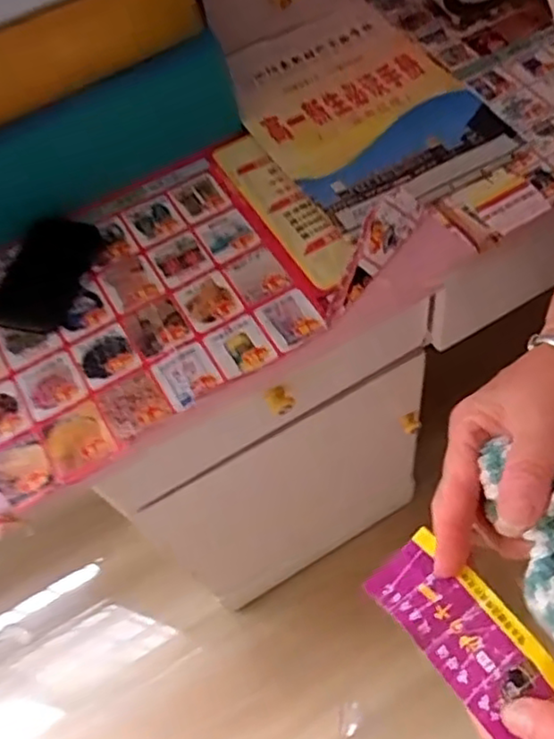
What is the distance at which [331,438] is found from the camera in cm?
110.1

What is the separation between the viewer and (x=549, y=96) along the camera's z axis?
2.014 ft

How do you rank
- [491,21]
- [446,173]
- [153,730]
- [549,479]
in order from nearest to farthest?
1. [549,479]
2. [446,173]
3. [491,21]
4. [153,730]

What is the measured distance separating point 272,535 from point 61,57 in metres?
0.776

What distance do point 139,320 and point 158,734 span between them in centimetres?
81.3

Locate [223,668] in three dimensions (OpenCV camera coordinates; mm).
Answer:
(-84, 499, 1096)

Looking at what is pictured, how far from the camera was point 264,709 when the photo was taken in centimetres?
105.0

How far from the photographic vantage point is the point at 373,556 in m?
1.138

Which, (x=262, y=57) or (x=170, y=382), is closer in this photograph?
(x=170, y=382)

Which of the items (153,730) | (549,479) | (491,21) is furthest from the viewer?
(153,730)

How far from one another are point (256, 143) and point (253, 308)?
20.0 cm

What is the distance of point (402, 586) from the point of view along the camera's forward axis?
0.287m

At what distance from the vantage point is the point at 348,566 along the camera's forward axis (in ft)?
3.715

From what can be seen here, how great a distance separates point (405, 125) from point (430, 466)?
28.17 inches

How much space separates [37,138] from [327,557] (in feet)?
2.745

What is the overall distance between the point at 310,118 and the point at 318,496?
67.3cm

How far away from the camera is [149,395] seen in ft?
1.669

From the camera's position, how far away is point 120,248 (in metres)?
0.592

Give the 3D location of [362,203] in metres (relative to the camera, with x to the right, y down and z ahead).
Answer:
(0.076, -0.145, 0.560)

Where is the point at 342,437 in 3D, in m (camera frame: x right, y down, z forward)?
(0.116, 0.117, 1.109)

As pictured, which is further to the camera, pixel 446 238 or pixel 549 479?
pixel 446 238

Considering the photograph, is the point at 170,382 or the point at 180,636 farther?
the point at 180,636

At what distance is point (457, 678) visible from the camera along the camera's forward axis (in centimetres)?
26.1
